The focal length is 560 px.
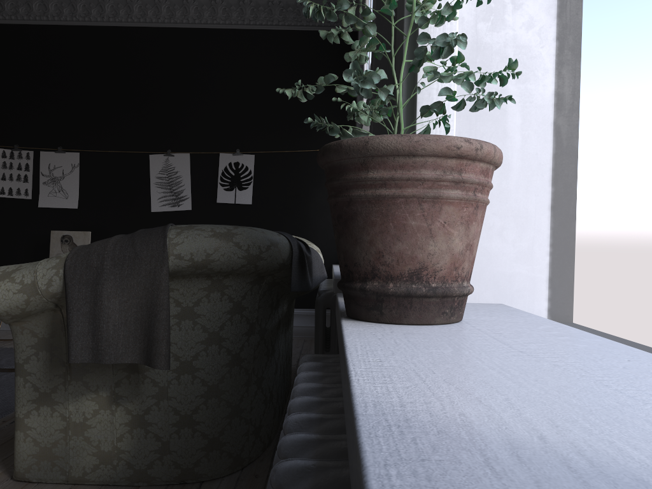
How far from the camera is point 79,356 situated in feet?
7.06

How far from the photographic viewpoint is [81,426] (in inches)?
95.1

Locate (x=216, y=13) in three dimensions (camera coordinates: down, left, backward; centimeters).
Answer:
(-275, 124, -640)

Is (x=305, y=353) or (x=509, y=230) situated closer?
(x=509, y=230)

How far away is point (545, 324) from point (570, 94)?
2.39 feet

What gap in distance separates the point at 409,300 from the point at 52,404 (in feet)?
6.53

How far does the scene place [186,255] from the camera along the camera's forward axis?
2.23m

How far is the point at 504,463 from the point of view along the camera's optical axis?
38cm

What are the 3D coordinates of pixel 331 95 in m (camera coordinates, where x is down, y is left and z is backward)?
(-1.83, -0.06, -6.47)

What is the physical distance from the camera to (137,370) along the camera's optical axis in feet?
7.91

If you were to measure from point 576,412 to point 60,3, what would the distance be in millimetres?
7398

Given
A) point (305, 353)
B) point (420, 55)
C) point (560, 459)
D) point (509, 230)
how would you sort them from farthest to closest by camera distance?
1. point (305, 353)
2. point (509, 230)
3. point (420, 55)
4. point (560, 459)

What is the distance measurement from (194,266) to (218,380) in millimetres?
569

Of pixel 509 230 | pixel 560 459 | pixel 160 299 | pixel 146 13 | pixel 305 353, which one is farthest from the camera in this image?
pixel 146 13

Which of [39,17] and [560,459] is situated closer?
[560,459]

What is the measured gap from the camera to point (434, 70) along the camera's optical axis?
119 centimetres

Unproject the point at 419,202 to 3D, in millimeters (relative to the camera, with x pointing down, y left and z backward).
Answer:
(-94, -167, -1006)

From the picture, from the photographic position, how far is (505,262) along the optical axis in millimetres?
1521

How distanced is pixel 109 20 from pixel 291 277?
17.4ft

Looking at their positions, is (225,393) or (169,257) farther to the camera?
(225,393)

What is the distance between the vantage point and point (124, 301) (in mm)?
2201

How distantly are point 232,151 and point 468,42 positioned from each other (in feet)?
17.1

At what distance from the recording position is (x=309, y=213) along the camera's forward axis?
6.50 metres
